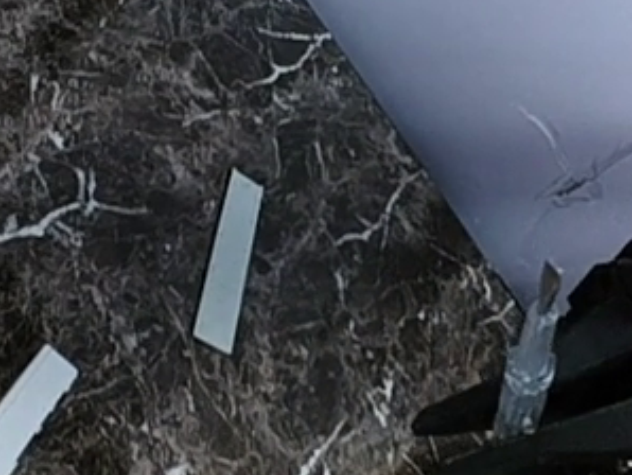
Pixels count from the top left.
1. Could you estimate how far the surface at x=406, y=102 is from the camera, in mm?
822 millimeters
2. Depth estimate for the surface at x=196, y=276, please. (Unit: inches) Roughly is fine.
19 inches
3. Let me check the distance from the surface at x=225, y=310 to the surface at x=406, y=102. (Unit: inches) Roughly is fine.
17 inches
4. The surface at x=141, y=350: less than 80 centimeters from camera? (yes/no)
Yes
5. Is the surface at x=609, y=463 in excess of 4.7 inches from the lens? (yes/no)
Yes
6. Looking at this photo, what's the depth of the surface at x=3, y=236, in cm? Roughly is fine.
39 centimeters
